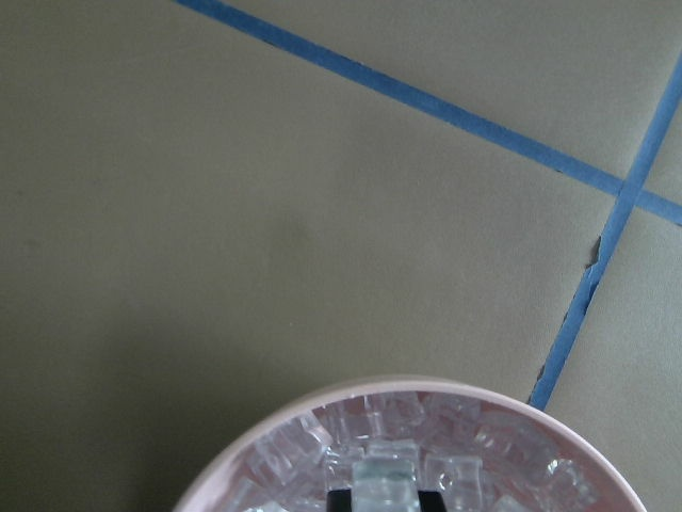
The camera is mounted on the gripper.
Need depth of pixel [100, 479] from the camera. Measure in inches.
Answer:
Estimated at 10.8 in.
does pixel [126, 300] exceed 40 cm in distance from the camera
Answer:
no
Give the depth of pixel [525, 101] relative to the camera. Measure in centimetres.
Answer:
27.1 cm or so.
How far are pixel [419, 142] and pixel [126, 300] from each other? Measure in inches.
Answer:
It comes to 7.2 in.
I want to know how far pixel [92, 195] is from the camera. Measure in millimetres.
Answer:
It's roughly 272 mm from the lens.
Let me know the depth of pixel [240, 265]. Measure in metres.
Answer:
Its depth is about 0.273 m.
